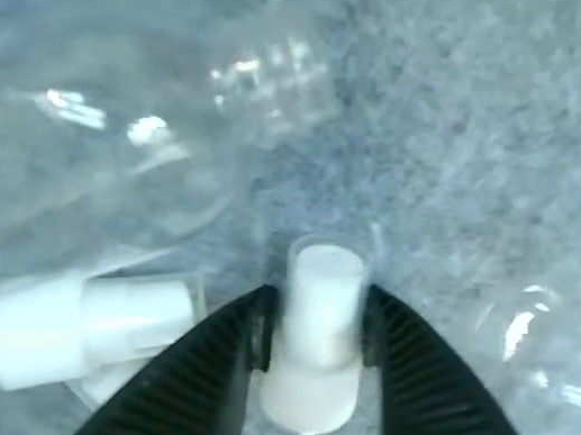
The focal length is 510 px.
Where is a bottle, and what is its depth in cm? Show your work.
Location: (103, 126)
Opposite edges: (76, 5), (155, 255)
Apparent size = √((155 − 76)² + (255 − 5)²) = 262 px
Actual size ≈ 5.4 cm
Depth = focal length × actual size ÷ apparent size = 510 × 5.4 ÷ 262 = 10.5 cm
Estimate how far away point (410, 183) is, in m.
0.107
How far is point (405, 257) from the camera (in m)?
0.115
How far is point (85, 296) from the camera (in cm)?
11.2
